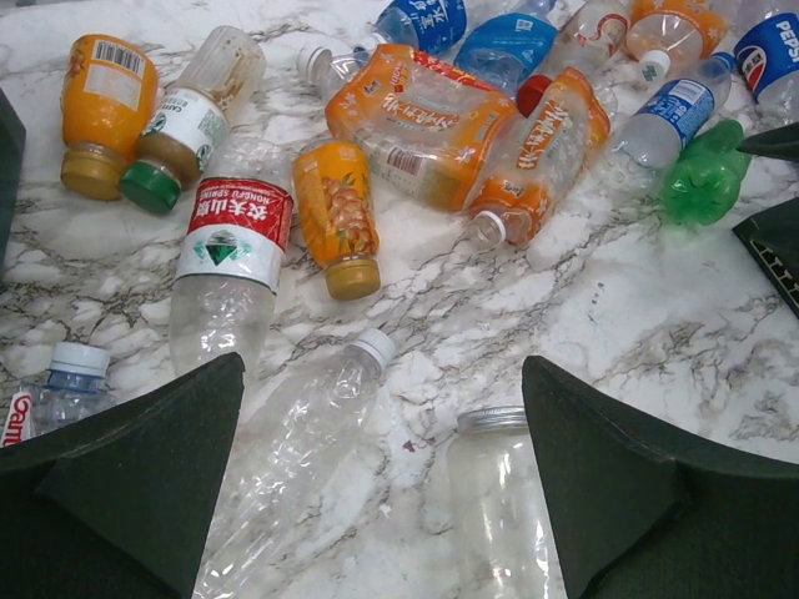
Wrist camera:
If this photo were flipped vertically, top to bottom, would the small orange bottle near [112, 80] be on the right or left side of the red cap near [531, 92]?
left
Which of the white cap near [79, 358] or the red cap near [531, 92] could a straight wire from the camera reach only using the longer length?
the red cap
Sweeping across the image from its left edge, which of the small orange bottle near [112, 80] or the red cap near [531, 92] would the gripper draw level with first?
the small orange bottle
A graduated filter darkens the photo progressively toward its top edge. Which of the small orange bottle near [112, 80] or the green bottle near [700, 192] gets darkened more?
the small orange bottle
